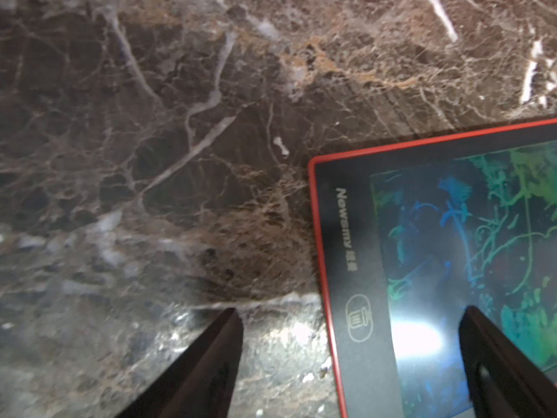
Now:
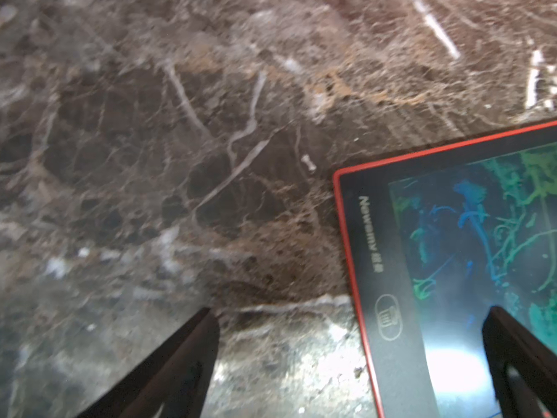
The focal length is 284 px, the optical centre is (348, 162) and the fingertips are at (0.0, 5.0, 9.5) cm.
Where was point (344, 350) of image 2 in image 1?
[309, 350]
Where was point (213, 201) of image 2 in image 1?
[164, 184]
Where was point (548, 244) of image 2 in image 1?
[527, 246]
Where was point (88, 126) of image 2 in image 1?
[1, 82]
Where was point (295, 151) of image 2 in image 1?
[267, 131]
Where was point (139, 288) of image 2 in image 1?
[70, 281]
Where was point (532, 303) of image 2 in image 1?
[505, 305]
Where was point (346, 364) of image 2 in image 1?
[310, 364]
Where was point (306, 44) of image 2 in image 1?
[286, 6]
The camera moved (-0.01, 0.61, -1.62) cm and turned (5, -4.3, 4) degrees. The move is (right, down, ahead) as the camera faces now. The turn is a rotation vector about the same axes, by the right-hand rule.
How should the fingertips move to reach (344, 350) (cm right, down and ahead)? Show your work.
Match in image 1: (309, 350)
Lens distortion: small
With the camera's turn undone = (309, 350) rotated by (-5, 4.3, -4) degrees = (344, 388)
Parallax in y = 388 - 350 = 38 px
Pixels from centre = 388 - 162 = 226 px
Depth = (focal length × move down - pixels from centre × move ahead) / parallax = (284 × 0.61 - 226 × (-1.62)) / 38 = (173.24 - (-366.12)) / 38 = 539.36 / 38 = 14.2 cm
Right of the camera ≈ -0.2 cm
Down from the camera ≈ 8.8 cm
Offset = (right, down, depth) - fingertips = (-0.2, 8.8, 14.2) - (0.0, 5.0, 9.5) = (-0.2, 3.8, 4.7) cm
Between the fingers? no
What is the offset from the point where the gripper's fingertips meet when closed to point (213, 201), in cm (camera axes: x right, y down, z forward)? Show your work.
Match in image 1: (164, 184)
Lens distortion: small
With the camera's turn undone = (164, 184) rotated by (-5, 4.3, -4) degrees = (194, 219)
Parallax in x = 194 - 213 = -19 px
Pixels from centre = 194 - 348 = -154 px
Depth = (focal length × move right - pixels from centre × move ahead) / parallax = (284 × (-0.01) - (-154) × (-1.62)) / (-19) = (-2.84 - 249.48) / (-19) = -252.32 / (-19) = 13.3 cm
Right of the camera = (x - centre x) × depth / focal length = (213 - 348) × 13.3 / 284 = -6.3 cm
Down from the camera = (y - centre y) × depth / focal length = (201 - 162) × 13.3 / 284 = 1.8 cm
Offset = (right, down, depth) - fingertips = (-6.3, 1.8, 13.3) - (0.0, 5.0, 9.5) = (-6.3, -3.2, 3.8) cm
Between the fingers? no
